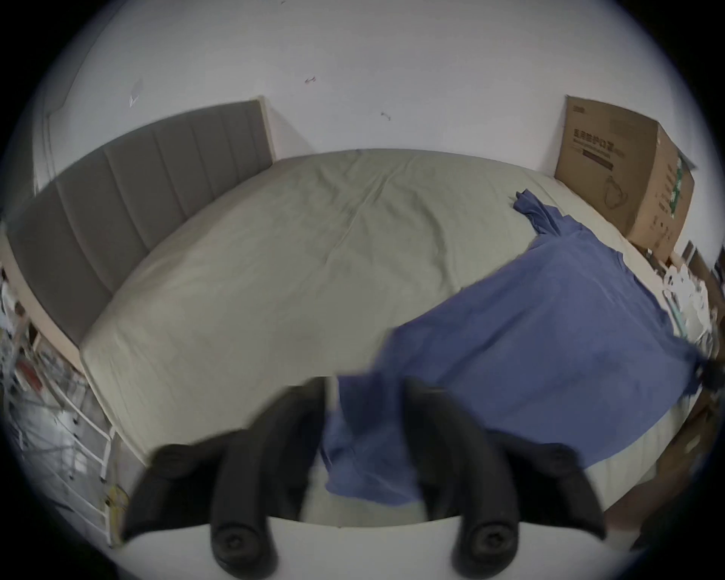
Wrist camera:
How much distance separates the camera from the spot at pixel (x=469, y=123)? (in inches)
It's about 28.0 in away.
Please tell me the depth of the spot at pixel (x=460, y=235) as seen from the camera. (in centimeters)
The depth is 29.7 cm.
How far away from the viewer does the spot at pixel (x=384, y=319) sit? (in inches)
8.0 in, roughly.
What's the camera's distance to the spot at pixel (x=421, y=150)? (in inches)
Approximately 33.0 in.
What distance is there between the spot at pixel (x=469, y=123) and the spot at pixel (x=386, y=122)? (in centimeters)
About 38.7 cm.
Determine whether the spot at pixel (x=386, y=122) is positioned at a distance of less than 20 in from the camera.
no
